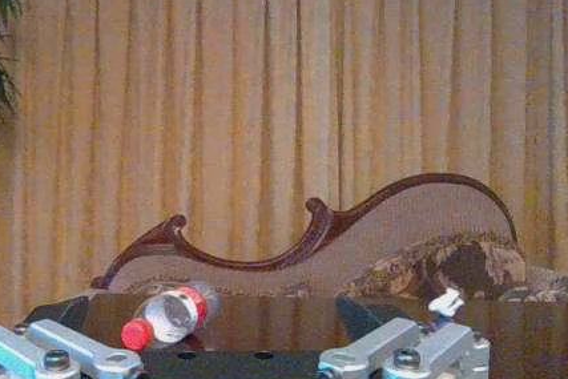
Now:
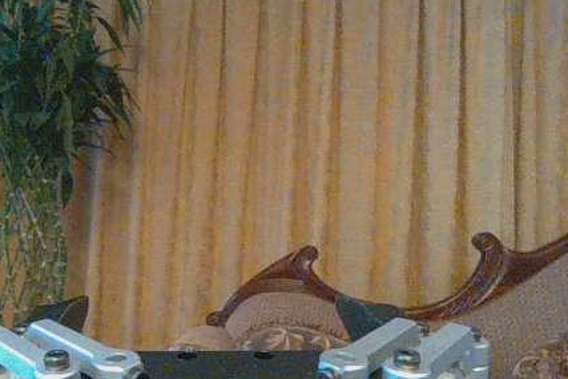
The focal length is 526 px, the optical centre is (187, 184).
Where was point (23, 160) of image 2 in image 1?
out of view
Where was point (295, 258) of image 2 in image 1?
[167, 226]
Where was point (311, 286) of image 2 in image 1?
[181, 249]
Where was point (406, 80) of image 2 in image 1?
[255, 72]
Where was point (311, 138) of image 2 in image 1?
[178, 122]
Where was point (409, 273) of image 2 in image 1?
[260, 234]
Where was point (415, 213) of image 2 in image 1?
[264, 184]
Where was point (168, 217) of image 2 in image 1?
[49, 195]
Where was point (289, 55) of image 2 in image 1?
[157, 47]
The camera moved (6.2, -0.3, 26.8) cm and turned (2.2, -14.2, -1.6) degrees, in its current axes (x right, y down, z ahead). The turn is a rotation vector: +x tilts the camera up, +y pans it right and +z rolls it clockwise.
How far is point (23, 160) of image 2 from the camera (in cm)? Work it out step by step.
In image 1: out of view, so can't triangulate
Depth: about 191.1 cm
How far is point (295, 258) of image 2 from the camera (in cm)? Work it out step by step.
In image 1: (167, 226)
Lens distortion: small
Without the rotation = (167, 226) rotated by (-2.2, 14.2, 1.6) degrees = (298, 249)
Parallax in y = 249 - 258 = -9 px, too small to triangulate
Depth: about 181.0 cm
